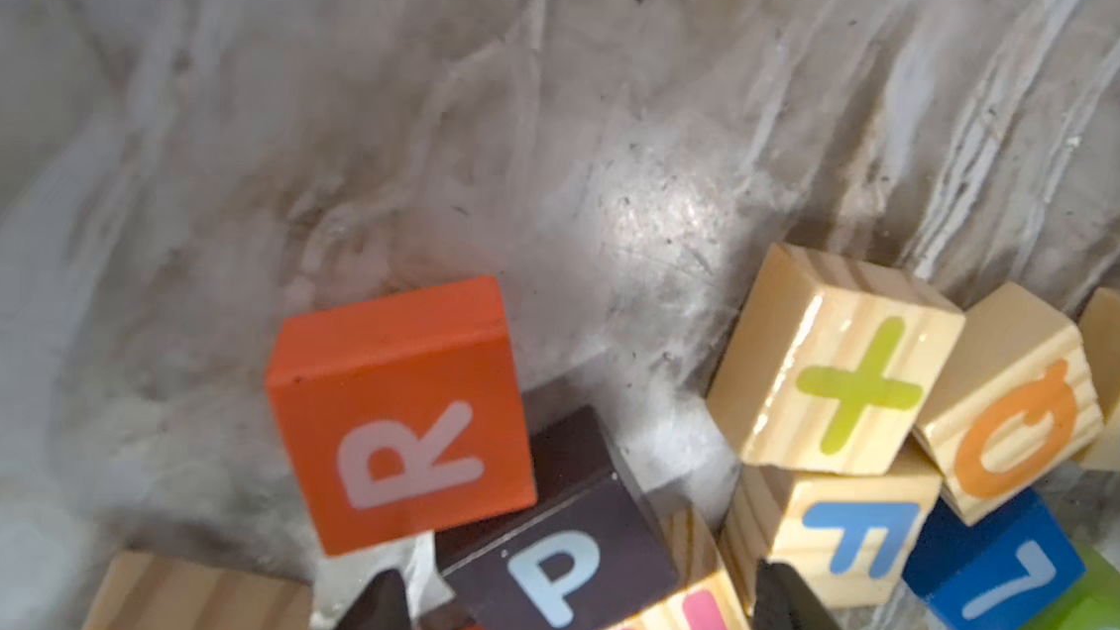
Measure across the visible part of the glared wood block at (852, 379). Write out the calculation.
True span ≈ 3.2 cm
Edges: (734, 329), (918, 408)
Apparent span = √((918 - 734)² + (408 - 329)²) = 200 px
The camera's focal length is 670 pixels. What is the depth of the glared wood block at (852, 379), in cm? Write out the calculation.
Distance from the camera = focal length × true span / apparent span = 670 × 3.2 / 200 = 10.7 cm
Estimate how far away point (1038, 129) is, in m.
0.11
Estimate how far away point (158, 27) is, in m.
0.08
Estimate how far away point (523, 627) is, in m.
0.11
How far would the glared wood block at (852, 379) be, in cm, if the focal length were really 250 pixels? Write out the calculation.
Distance from the camera = focal length × true span / apparent span = 250 × 3.2 / 200 = 4.0 cm
